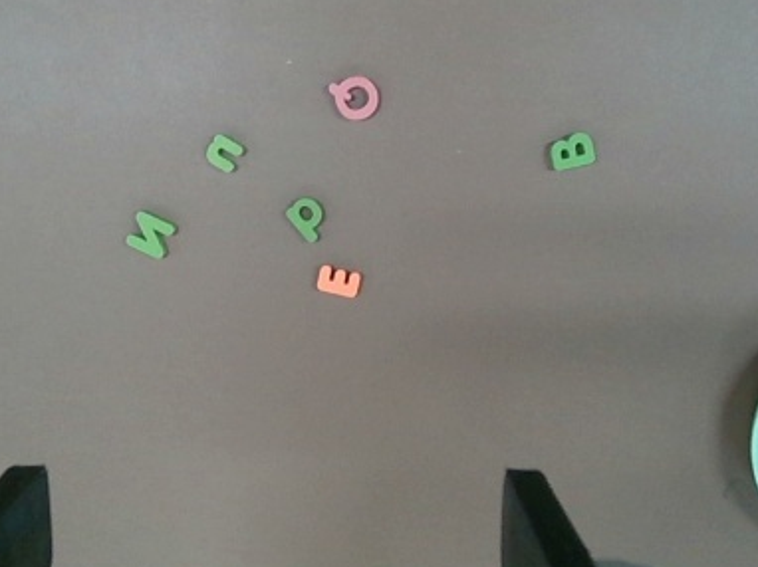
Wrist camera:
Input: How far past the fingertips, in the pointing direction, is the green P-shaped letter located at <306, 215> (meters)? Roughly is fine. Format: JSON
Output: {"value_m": 0.45}
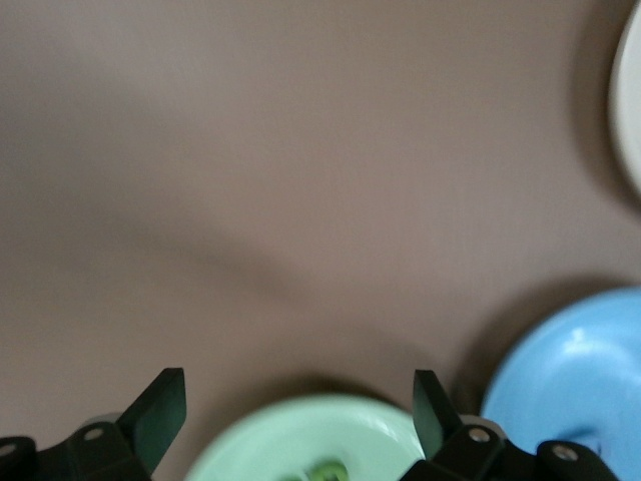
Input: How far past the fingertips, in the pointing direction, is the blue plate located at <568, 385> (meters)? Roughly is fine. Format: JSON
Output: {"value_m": 0.10}
